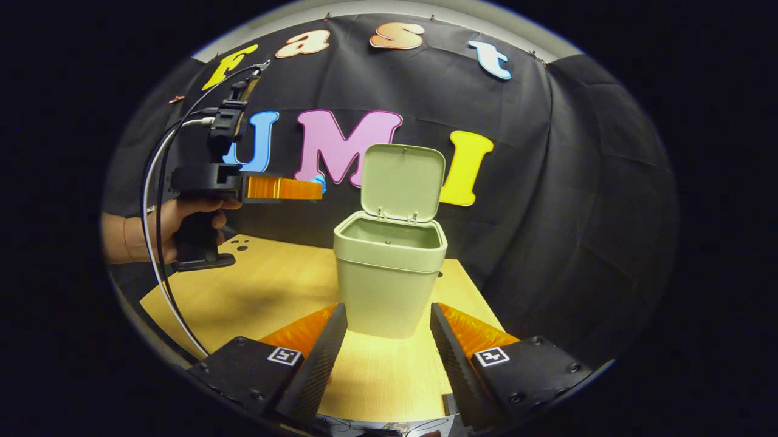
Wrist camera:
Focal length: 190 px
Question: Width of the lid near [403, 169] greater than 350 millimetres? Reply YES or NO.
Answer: NO

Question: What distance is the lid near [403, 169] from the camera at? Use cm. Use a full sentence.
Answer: From the viewpoint of this photo, the lid near [403, 169] is 43.7 centimetres away.

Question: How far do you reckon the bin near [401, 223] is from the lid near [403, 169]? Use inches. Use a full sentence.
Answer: The bin near [401, 223] and the lid near [403, 169] sit about 6.0 inches from each other.

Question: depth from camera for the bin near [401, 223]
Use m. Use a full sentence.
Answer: The depth of the bin near [401, 223] is 0.483 metres.

